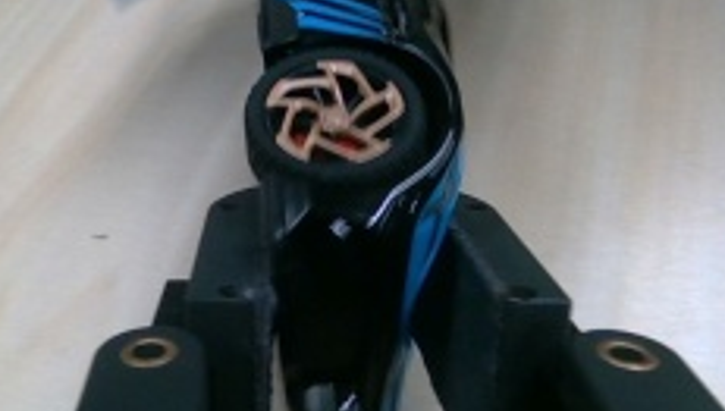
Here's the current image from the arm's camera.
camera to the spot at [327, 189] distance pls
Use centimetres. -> 7.6 cm
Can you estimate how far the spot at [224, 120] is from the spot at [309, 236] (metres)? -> 0.101 m
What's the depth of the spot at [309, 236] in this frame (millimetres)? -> 77 mm
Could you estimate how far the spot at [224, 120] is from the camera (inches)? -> 6.7 in
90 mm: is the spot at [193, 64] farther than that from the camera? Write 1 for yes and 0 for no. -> 1
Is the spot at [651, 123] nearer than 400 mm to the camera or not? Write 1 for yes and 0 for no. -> 1
